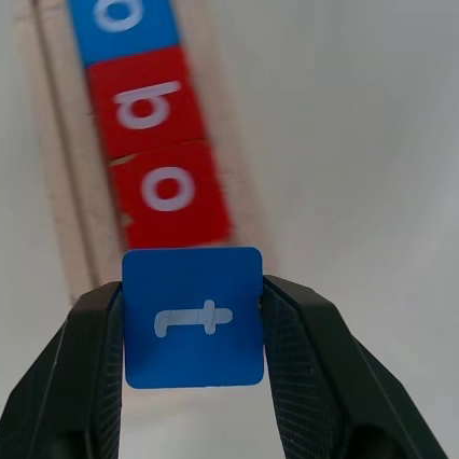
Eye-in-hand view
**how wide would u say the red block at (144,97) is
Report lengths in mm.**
About 27 mm, judging by the image.

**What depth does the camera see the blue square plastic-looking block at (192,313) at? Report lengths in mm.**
95 mm or so.

